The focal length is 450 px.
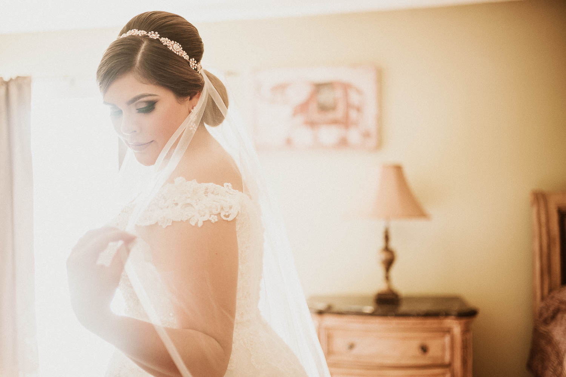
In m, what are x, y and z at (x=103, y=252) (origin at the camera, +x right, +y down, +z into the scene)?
(-0.35, 0.12, 0.87)

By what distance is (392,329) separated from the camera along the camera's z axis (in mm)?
2492

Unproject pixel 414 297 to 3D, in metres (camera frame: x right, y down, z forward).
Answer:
(0.84, 0.69, 2.86)

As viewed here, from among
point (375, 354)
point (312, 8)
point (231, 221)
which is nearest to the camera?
point (231, 221)

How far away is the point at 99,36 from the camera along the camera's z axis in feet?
10.9

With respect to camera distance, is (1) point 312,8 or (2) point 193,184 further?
(1) point 312,8

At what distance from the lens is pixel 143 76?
90 cm

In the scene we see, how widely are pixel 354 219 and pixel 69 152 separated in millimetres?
2081

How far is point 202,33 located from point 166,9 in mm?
289

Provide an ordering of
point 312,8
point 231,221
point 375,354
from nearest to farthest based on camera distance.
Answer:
point 231,221 → point 375,354 → point 312,8

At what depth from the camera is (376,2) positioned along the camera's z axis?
2953 mm

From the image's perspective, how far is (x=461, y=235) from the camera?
2982 millimetres

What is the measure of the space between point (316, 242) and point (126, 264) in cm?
236

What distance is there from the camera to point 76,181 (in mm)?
3193

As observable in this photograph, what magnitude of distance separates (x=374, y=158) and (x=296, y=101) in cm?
66

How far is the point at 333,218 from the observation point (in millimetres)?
3102

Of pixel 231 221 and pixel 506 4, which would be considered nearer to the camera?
pixel 231 221

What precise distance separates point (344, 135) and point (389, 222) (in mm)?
667

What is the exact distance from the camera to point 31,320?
315cm

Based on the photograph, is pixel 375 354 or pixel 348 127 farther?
pixel 348 127

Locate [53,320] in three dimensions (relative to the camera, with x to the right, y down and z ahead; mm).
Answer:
(-1417, 816, 2789)

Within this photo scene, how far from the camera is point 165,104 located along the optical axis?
0.92 m

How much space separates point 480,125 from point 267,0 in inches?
63.9
